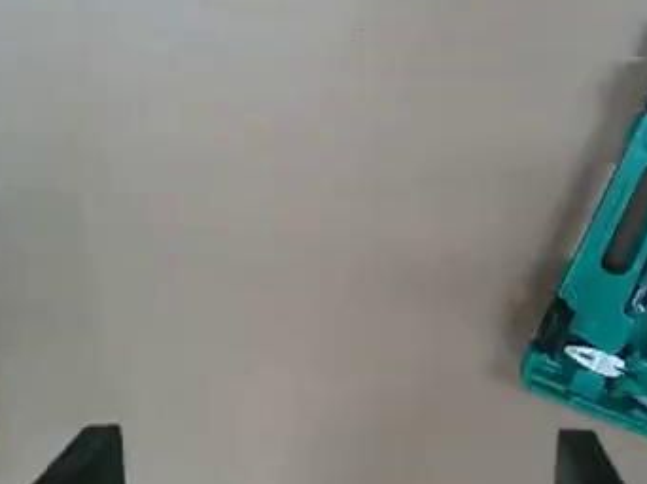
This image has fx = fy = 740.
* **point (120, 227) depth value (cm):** 67.9
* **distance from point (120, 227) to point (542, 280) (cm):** 38.8
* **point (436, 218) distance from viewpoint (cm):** 66.0
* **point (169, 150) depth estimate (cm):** 65.9
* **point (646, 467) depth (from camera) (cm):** 70.9
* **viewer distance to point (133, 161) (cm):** 66.3
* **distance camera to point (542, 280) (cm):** 67.0
